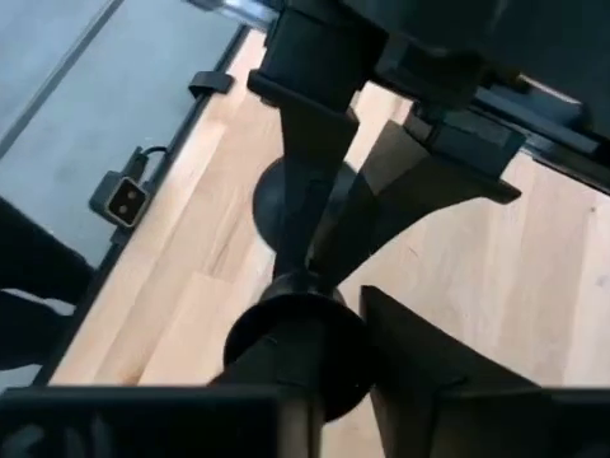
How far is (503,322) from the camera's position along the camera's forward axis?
327mm

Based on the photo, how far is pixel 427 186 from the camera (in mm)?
112

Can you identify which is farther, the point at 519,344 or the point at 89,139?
the point at 89,139

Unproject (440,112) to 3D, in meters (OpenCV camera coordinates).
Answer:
(0.036, -0.031, 0.111)

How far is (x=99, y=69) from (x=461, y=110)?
2.143m

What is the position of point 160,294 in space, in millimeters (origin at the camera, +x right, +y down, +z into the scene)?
(-143, 65, 405)

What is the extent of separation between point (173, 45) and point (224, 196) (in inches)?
66.17

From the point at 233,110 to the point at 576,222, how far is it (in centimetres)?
37.6

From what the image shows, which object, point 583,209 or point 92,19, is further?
point 92,19

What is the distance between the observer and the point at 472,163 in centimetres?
10.6

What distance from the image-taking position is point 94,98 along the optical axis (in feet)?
5.860

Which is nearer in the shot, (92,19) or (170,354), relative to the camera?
(170,354)

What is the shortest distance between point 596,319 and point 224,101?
1.442 ft

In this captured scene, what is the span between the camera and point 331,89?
0.098 m

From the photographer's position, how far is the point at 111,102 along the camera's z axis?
68.95 inches

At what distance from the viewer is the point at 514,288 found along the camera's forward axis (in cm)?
33.7

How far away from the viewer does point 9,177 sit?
5.490 ft

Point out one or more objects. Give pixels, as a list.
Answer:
- cup (345,365)
